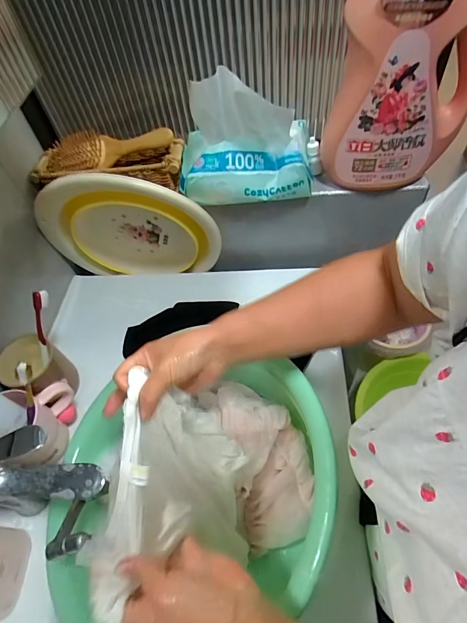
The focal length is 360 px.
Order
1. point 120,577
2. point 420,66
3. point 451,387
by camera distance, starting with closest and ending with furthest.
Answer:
point 451,387 < point 120,577 < point 420,66

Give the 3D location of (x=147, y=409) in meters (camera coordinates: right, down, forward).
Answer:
(-0.081, 0.093, 0.340)

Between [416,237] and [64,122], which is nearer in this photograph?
[416,237]

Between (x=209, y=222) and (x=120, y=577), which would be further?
(x=209, y=222)

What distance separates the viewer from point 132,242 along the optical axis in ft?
2.133

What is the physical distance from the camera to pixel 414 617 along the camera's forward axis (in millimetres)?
224

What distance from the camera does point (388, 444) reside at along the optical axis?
260mm

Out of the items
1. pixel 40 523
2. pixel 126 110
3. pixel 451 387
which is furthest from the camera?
pixel 126 110

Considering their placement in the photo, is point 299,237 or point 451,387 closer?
point 451,387

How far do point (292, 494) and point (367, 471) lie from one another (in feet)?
0.573

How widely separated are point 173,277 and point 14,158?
0.310 metres

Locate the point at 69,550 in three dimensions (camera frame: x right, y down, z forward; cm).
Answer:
(-15.2, 22.2, 33.0)

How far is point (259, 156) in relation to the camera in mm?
543

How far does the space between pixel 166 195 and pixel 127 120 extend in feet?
0.711

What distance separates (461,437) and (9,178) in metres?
0.658

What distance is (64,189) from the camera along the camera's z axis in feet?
1.675

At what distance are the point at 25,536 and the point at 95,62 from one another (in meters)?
0.655

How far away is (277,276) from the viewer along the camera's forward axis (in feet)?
2.193

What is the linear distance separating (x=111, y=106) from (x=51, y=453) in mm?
545

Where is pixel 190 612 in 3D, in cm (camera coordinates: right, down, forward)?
(-3.0, 21.3, 25.2)

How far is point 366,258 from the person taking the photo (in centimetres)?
36.1

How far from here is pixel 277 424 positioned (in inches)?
18.32

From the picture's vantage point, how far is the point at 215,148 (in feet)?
1.776
